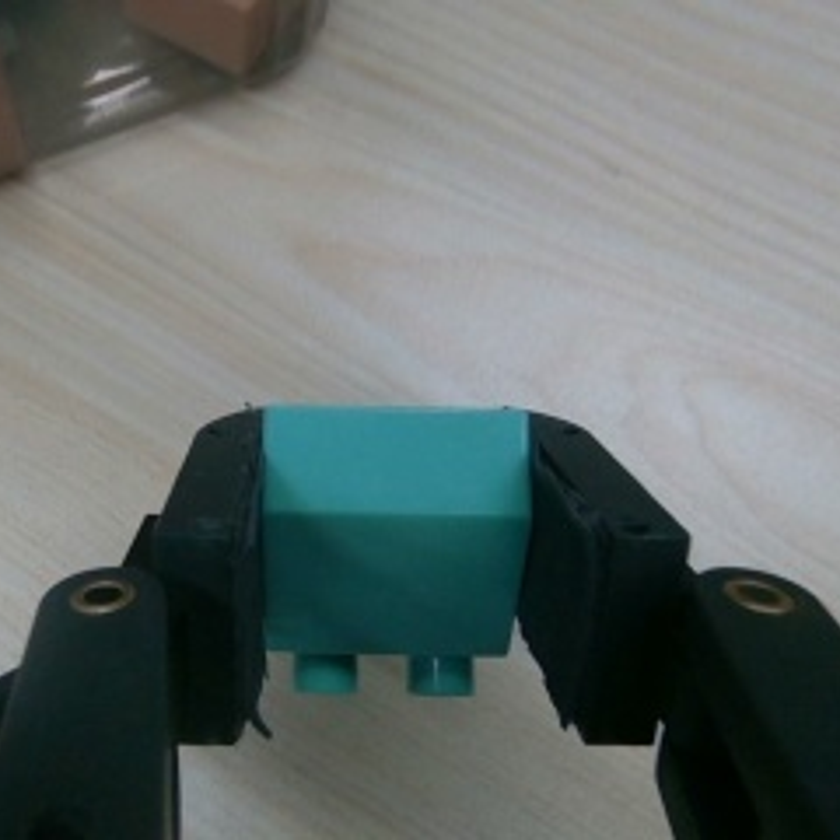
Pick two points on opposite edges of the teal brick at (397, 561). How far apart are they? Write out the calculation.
True span ≈ 3.0 cm
Endpoints: (397, 407), (397, 652)
Span in pixels = 652 − 407 = 245 px
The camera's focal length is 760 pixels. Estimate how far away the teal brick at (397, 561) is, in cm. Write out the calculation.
Depth = focal length × true span / span in pixels = 760 × 3.0 / 245 = 9.3 cm
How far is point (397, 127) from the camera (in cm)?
17.8
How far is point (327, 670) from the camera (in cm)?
9.4
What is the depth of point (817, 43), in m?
0.192
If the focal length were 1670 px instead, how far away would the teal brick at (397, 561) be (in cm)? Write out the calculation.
Depth = focal length × true span / span in pixels = 1670 × 3.0 / 245 = 20.4 cm
